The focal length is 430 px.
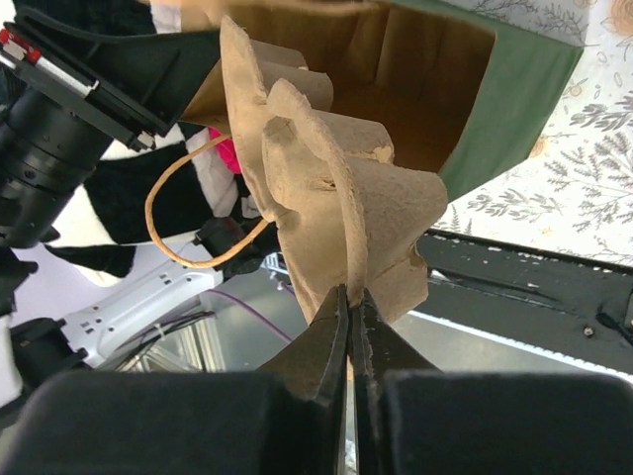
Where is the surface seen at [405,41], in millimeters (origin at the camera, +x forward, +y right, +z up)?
(436, 92, 203)

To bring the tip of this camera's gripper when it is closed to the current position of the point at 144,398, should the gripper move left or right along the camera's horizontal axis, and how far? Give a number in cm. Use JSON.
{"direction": "left", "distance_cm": 2.6}

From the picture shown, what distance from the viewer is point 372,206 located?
0.449ft

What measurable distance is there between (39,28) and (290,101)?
19.6 centimetres

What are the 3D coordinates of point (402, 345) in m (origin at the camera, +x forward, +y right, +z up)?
(0.091, 0.019, -0.023)

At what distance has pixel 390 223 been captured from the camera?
141mm

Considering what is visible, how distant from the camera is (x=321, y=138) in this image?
0.14m

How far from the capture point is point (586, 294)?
43.7 centimetres

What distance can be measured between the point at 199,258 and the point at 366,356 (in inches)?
21.70

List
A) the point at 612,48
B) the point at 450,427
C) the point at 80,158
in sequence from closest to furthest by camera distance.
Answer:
the point at 450,427 < the point at 80,158 < the point at 612,48

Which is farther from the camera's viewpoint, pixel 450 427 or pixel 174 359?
pixel 174 359

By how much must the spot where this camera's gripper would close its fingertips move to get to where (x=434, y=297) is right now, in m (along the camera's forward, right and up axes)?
(0.419, 0.148, -0.061)

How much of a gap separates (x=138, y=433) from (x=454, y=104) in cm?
47.1

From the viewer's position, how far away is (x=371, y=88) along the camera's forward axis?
475 millimetres

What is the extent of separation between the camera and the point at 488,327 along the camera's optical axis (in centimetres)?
52.9

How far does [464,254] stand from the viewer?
51.9cm

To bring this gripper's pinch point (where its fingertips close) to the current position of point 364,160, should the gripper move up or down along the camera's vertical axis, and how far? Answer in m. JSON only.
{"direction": "up", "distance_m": 0.047}

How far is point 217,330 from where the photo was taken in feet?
3.28

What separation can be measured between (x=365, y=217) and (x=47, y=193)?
0.817 feet

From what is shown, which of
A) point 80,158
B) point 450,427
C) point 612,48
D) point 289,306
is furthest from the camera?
point 289,306

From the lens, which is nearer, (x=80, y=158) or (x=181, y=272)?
(x=80, y=158)

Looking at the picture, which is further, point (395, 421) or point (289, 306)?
point (289, 306)

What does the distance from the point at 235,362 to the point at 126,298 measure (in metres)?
0.49

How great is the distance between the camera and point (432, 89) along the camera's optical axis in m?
0.45

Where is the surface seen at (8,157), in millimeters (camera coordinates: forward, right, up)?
(277, -188, 49)

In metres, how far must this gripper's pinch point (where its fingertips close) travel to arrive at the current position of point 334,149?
0.05

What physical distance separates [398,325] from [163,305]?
0.33 m
